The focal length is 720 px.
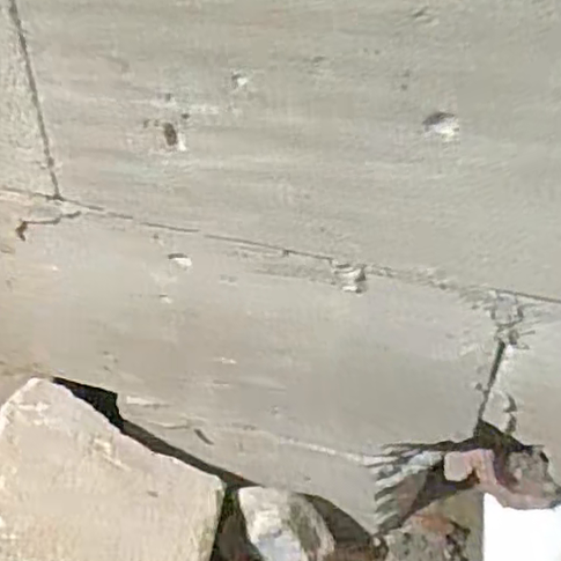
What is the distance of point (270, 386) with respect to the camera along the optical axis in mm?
559

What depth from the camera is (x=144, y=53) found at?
406 mm

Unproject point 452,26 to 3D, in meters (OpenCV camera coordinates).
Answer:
(0.081, -0.120, 0.343)

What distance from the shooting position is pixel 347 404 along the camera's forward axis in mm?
546

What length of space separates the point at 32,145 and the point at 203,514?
0.310 m

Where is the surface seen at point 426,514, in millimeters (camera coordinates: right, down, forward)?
(134, 215, 673)

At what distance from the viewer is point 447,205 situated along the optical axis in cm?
41.0

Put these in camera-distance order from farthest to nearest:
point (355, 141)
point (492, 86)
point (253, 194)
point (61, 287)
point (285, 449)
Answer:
1. point (285, 449)
2. point (61, 287)
3. point (253, 194)
4. point (355, 141)
5. point (492, 86)

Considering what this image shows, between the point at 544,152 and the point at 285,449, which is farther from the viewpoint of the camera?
the point at 285,449

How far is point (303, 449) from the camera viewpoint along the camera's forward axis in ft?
1.974

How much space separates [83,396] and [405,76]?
1.388 ft

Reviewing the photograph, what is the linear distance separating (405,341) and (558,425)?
0.120 m

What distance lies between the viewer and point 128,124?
0.429 m

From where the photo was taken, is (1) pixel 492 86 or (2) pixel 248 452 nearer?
(1) pixel 492 86

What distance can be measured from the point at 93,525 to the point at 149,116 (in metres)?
0.301

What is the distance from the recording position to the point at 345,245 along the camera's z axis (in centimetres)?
44.6

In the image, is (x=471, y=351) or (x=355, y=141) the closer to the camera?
(x=355, y=141)

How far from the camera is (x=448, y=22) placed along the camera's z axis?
0.343m

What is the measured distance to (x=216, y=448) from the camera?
2.092ft

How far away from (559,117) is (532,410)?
0.722 ft

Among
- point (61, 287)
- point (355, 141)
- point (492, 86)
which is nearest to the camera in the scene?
point (492, 86)

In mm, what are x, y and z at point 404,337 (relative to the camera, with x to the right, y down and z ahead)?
(82, 38, 483)

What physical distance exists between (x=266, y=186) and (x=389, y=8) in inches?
5.08
